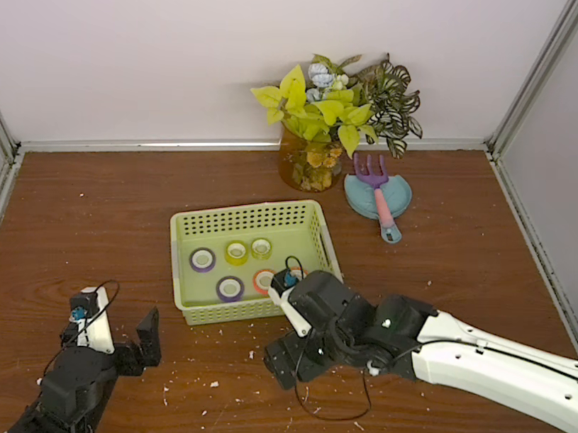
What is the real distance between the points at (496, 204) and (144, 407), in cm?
84.8
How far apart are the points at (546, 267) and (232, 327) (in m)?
0.677
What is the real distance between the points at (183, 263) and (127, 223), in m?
0.174
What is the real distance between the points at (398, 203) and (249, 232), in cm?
33.8
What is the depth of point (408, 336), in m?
0.545
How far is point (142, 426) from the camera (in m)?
0.838
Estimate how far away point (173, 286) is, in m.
0.905
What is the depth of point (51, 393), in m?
0.593
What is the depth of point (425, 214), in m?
1.105
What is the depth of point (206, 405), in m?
0.853
